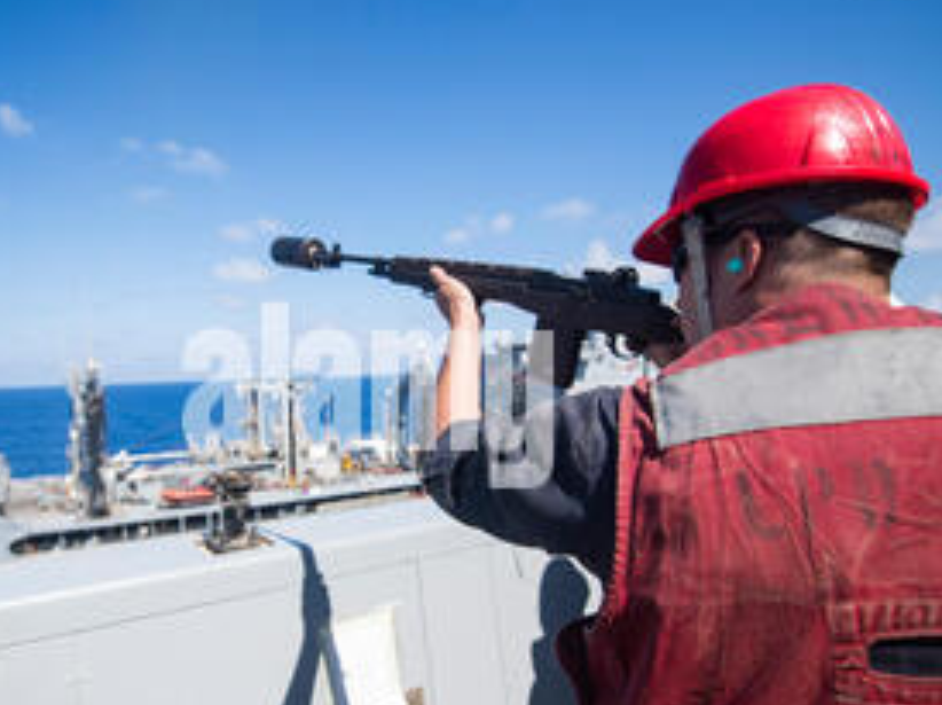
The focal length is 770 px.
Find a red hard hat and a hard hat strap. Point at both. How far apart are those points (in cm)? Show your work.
Red hard hat: at (785, 153), depth ≈ 75.8 cm
Hard hat strap: at (826, 225), depth ≈ 74.2 cm
Gap in the image plane ≈ 8.1 cm
Depth gap = 75.8 − 74.2 = 1.6 cm
Straight-line distance = √(gap in the image plane² + depth gap²) = √(8.1² + 1.6²) = 8.3 cm
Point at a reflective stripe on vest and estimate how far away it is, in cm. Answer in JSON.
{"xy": [871, 383], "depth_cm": 61.7}
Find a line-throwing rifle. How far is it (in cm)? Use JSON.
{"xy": [527, 294], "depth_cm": 139.8}
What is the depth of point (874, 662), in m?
0.617
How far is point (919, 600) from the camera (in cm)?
60.0
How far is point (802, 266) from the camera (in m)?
0.751
